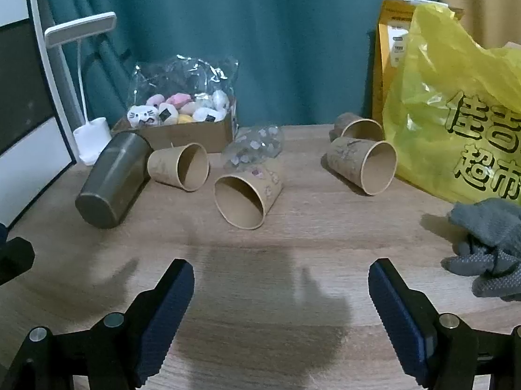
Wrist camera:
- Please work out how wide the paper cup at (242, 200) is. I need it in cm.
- 8.9 centimeters
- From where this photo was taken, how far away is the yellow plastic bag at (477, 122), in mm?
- 314 millimeters
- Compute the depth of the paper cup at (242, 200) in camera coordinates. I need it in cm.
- 39.1 centimeters
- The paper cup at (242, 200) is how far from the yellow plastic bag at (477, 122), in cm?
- 33.8 centimeters
